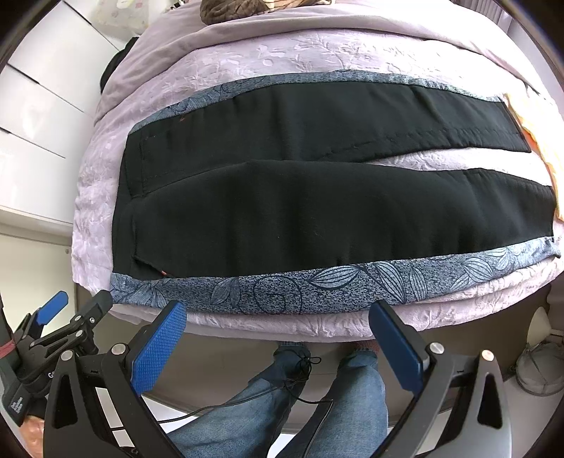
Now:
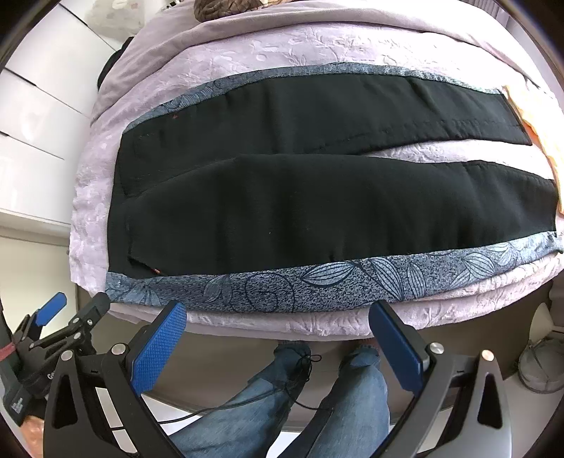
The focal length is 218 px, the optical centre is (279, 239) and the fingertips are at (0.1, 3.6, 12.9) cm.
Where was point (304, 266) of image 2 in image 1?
[312, 269]
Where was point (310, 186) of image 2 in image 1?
[318, 193]
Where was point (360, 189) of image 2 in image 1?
[366, 196]
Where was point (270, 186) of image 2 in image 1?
[279, 192]
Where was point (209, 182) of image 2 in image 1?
[218, 186]
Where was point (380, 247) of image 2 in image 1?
[384, 252]
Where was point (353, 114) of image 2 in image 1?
[359, 122]
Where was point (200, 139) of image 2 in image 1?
[208, 143]
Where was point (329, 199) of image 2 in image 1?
[336, 206]
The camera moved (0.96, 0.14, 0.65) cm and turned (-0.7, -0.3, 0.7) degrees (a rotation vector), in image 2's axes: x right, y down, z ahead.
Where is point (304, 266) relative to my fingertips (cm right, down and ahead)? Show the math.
In image 1: (312, 269)
Lens distortion: small
Without the rotation = (312, 269) rotated by (0.7, 0.3, -0.7) degrees = (313, 266)
Parallax in x = 313 - 304 = 9 px, too small to triangulate
Depth by eye ~ 19.7 cm
Right of the camera = (x - centre x) * depth / focal length = (304 - 279) * 19.7 / 218 = 2.3 cm
Down from the camera = (y - centre y) * depth / focal length = (266 - 239) * 19.7 / 218 = 2.4 cm
Offset = (right, down, depth) - fingertips = (2.3, 2.4, 19.7) - (0.1, 3.6, 12.9) = (2.2, -1.2, 6.8) cm
Between the fingers? no
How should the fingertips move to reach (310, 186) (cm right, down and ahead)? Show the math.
In image 1: (318, 193)
Lens distortion: small
Without the rotation = (318, 193) rotated by (0.7, 0.3, -0.7) degrees = (319, 190)
Parallax in x = 319 - 310 = 9 px, too small to triangulate
Depth by eye ~ 19.7 cm
Right of the camera = (x - centre x) * depth / focal length = (310 - 279) * 19.7 / 218 = 2.8 cm
Down from the camera = (y - centre y) * depth / focal length = (186 - 239) * 19.7 / 218 = -4.8 cm
Offset = (right, down, depth) - fingertips = (2.8, -4.8, 19.7) - (0.1, 3.6, 12.9) = (2.7, -8.4, 6.8) cm
Between the fingers? no
